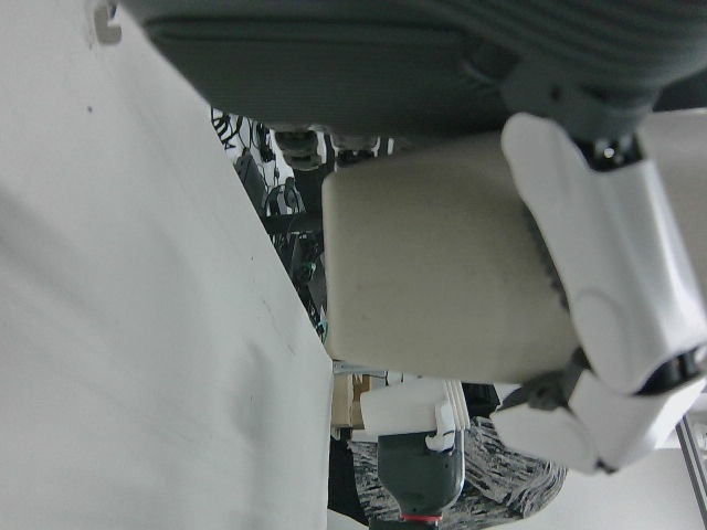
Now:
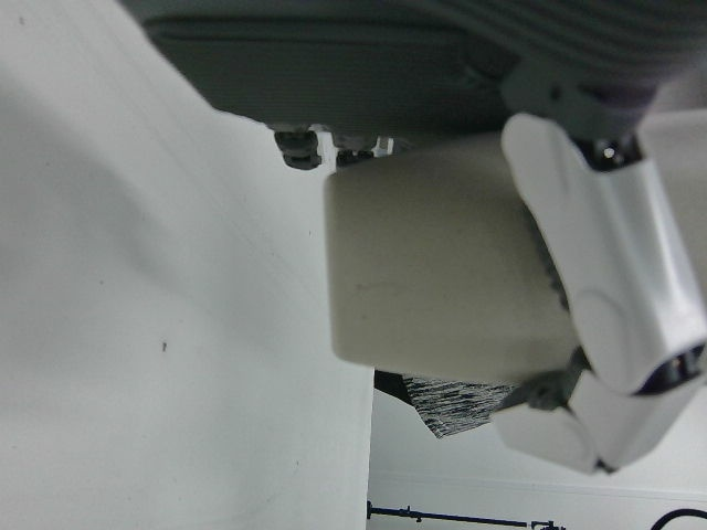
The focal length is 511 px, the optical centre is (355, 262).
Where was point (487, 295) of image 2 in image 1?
moved
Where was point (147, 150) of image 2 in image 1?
[86, 390]
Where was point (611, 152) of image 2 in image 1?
on the gripper
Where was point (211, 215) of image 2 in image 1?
[148, 419]
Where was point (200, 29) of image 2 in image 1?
on the gripper
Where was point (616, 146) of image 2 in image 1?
on the gripper
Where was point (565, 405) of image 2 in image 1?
on the gripper
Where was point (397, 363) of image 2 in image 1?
moved
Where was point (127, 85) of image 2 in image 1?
[69, 342]
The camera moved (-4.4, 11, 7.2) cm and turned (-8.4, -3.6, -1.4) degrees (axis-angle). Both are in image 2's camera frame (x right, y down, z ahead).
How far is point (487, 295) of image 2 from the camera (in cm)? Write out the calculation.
Match in image 1: it moved, so can't triangulate
Depth by eye: about 11.0 cm
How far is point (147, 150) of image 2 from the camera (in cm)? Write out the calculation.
Match in image 1: (86, 390)
Lens distortion: small
Without the rotation = (86, 390) rotated by (8.4, 3.6, 1.4) degrees = (130, 304)
Shift in y = 304 - 150 = 154 px
Pixels from centre = 304 - 262 = 42 px
Depth = (focal length * move down - pixels from centre * move ahead) / shift = (511 * 11 - 42 * 7.2) / 154 = (5621 - 302.4) / 154 = 5318.6 / 154 = 34.5 cm
